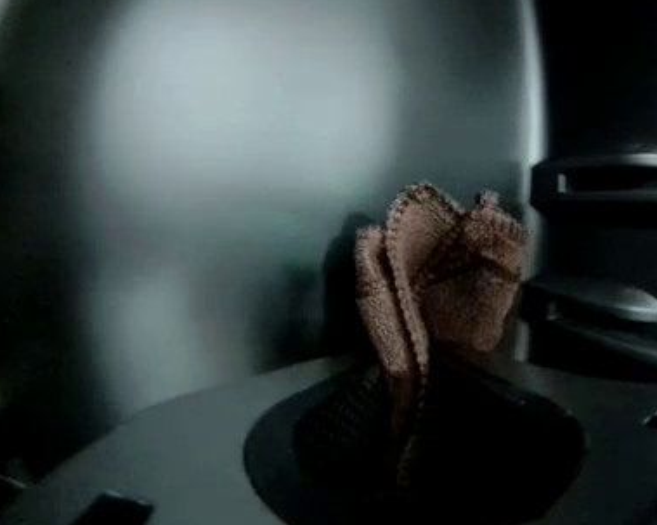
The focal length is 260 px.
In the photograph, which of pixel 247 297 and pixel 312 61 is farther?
pixel 247 297

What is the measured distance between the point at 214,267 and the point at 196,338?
3.2cm

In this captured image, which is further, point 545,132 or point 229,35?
point 545,132

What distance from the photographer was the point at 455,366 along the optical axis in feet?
0.281

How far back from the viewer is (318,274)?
0.124 m

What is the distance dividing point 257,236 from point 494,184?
127mm

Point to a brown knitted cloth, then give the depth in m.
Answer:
(435, 278), 0.104 m

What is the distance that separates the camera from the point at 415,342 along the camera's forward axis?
0.321 ft

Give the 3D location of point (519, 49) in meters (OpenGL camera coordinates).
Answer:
(0.115, 0.136, -0.101)

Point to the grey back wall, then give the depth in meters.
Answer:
(253, 113), 0.092 meters

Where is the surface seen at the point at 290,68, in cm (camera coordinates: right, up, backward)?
(-2.0, 7.6, -9.0)

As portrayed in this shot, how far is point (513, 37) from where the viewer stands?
9.8 centimetres

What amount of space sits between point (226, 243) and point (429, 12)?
0.506 ft

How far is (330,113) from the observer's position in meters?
0.098

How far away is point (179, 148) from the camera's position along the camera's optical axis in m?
0.089

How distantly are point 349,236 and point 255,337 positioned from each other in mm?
66

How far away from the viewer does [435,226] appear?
3.99 inches

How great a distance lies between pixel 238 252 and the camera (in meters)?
0.120
